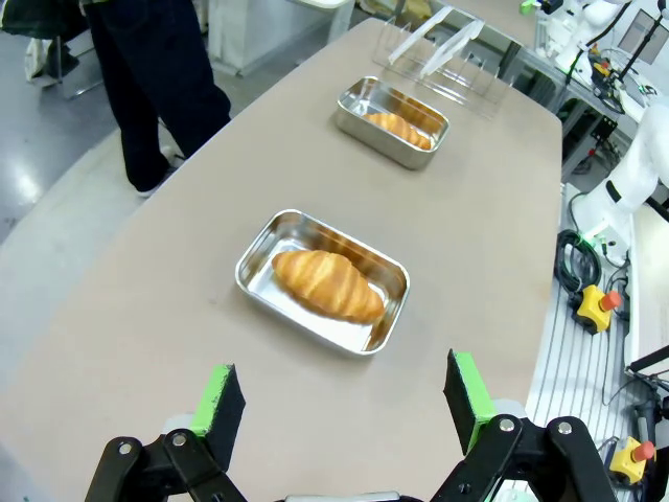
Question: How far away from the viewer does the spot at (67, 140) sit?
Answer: 1.505m

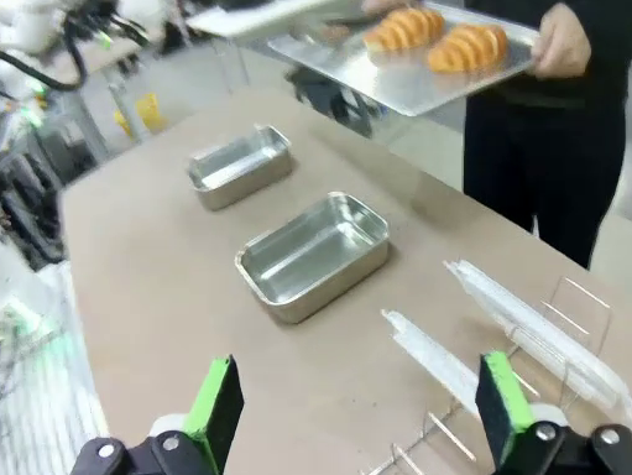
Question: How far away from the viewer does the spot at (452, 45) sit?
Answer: 0.513m

